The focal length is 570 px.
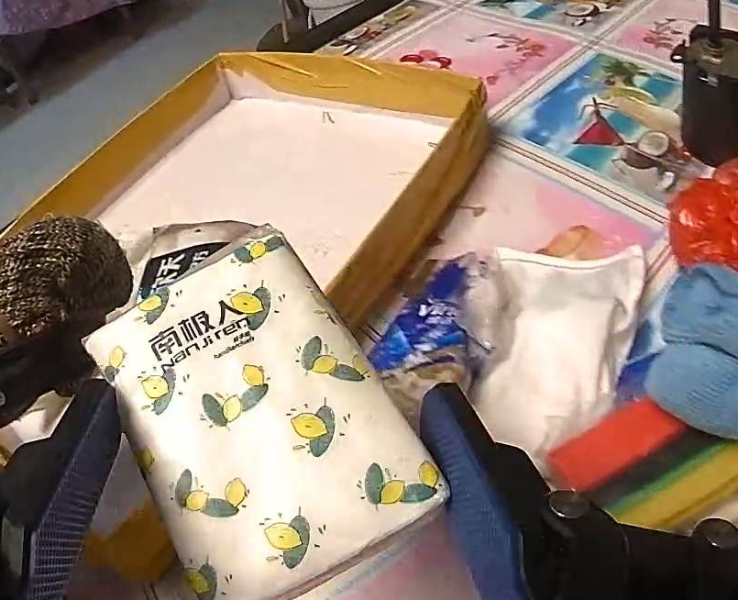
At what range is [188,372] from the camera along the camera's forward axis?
0.112 metres

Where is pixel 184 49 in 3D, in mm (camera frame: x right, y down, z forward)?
(-996, -1402, 2812)

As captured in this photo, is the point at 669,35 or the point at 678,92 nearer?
the point at 678,92

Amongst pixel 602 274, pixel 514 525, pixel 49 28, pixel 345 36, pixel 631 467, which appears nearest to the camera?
pixel 514 525

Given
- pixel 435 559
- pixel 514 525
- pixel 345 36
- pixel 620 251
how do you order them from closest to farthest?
pixel 514 525 < pixel 435 559 < pixel 620 251 < pixel 345 36

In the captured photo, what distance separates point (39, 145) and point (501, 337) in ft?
10.106

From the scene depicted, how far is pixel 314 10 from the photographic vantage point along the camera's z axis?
6.259ft

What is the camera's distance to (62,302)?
0.533ft

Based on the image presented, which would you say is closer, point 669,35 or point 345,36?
point 669,35

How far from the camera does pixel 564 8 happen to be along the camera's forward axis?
1.400 ft

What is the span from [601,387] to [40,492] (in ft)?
0.605

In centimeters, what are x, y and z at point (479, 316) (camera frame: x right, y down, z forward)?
(4.2, 0.6, 21.2)

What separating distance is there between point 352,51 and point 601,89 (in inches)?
8.66

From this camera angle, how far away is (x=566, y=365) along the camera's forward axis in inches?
7.82

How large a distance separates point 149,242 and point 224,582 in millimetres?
238

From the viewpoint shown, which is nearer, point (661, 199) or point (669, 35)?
point (661, 199)

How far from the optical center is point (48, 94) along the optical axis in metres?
3.085

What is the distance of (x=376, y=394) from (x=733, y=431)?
11.1 cm

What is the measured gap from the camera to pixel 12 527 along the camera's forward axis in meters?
0.065

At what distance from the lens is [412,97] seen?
0.345m

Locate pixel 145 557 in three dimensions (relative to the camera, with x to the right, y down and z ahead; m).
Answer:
(-0.080, 0.099, 0.185)

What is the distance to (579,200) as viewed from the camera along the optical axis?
28.2 cm

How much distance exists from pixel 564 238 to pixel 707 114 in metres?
0.109
